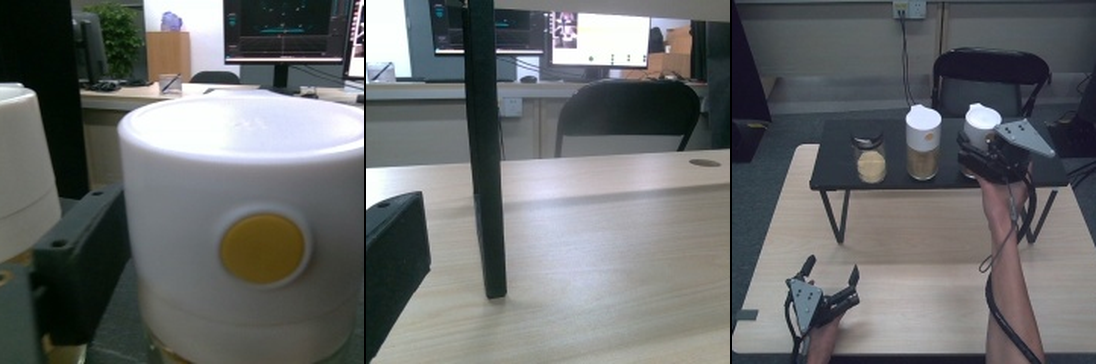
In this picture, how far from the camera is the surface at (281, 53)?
1.59 m.
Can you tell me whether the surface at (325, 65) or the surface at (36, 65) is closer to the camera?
The surface at (36, 65).
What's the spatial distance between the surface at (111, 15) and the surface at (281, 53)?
3.31 m.
